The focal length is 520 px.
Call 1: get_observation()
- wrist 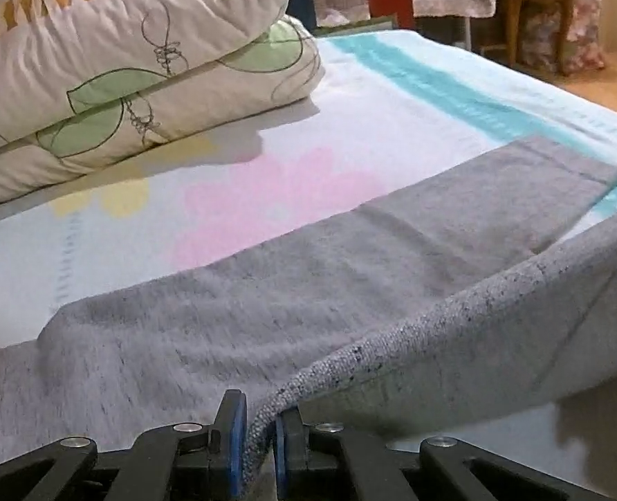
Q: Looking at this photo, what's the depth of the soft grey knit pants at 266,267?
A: About 42.1 centimeters
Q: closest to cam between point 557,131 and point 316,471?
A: Point 316,471
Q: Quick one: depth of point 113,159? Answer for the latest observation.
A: About 66.9 centimeters
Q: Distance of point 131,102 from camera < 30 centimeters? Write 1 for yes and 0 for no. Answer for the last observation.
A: 0
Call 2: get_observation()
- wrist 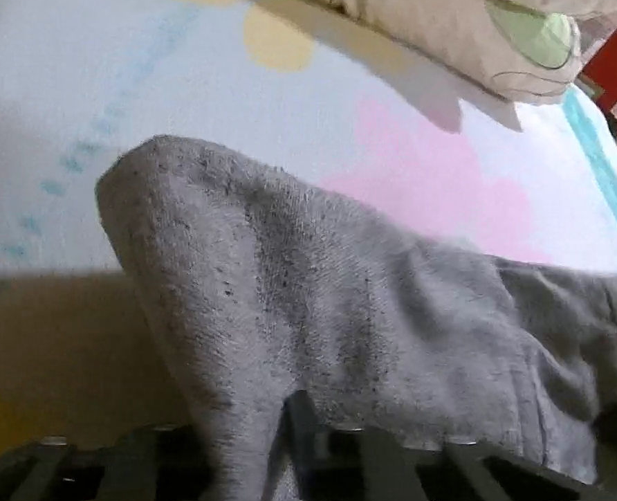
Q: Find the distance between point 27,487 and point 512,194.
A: About 42.2 centimeters
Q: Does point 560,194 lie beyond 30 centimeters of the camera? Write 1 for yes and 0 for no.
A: 1
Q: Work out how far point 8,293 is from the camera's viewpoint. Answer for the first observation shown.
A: About 45.6 centimeters
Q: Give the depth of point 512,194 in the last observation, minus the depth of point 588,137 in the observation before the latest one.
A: -17.6 centimeters
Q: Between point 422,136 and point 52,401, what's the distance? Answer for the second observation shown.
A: About 33.0 centimeters
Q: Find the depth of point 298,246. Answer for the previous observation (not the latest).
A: About 44.3 centimeters
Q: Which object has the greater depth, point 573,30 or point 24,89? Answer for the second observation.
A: Point 573,30
